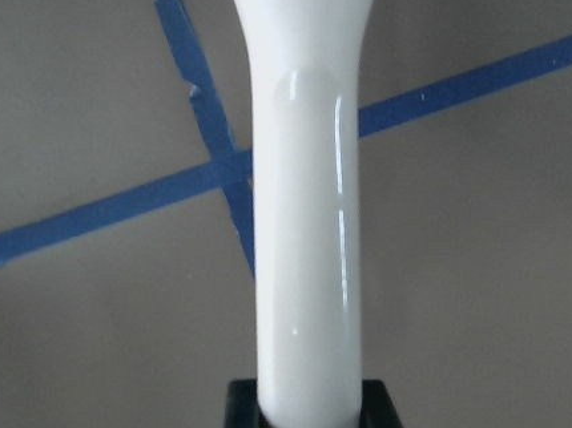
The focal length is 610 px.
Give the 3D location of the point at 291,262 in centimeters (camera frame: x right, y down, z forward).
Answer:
(0.1, 1.1, 13.8)

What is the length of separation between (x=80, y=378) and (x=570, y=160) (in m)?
0.196

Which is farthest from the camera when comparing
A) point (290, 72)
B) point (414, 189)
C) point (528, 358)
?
point (528, 358)

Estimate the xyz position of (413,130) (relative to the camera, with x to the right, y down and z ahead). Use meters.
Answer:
(0.044, -0.029, 0.215)

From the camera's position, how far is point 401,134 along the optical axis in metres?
0.215

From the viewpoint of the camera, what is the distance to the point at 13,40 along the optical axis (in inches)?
7.57

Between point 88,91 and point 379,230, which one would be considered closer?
point 88,91

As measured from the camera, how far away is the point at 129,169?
208mm

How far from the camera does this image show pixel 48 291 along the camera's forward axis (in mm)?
218

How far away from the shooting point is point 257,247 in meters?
0.147

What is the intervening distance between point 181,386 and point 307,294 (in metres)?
0.115

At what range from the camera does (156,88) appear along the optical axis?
201mm

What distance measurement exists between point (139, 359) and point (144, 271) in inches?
1.38

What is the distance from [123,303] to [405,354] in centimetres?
10.8

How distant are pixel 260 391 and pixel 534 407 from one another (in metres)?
0.155

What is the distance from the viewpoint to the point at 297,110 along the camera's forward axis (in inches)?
5.34

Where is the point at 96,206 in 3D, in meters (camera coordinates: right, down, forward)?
(-0.066, -0.003, 0.211)

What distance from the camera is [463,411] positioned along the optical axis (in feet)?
0.820

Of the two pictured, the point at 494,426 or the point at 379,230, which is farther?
the point at 494,426

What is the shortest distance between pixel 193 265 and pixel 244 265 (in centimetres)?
1.8

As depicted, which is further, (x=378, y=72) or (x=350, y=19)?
(x=378, y=72)

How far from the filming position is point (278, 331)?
0.140 meters

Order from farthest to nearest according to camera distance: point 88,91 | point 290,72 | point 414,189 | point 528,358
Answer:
point 528,358
point 414,189
point 88,91
point 290,72
